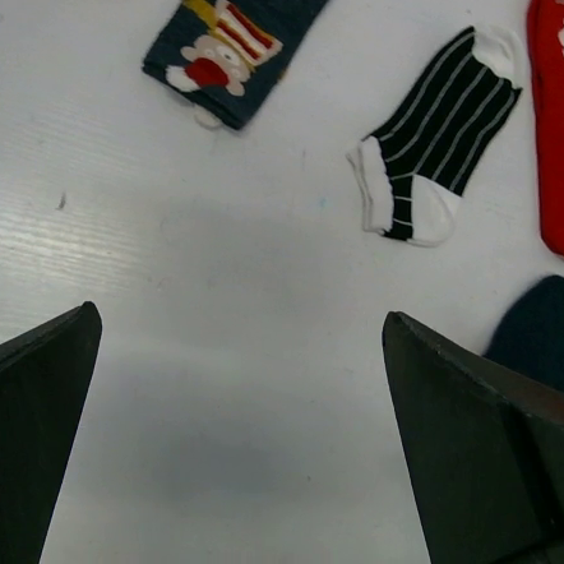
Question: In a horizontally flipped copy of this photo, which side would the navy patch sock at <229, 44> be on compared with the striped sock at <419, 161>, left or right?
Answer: right

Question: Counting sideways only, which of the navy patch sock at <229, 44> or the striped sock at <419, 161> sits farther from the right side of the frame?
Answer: the navy patch sock

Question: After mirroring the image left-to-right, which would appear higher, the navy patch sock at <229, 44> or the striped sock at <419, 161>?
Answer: the navy patch sock

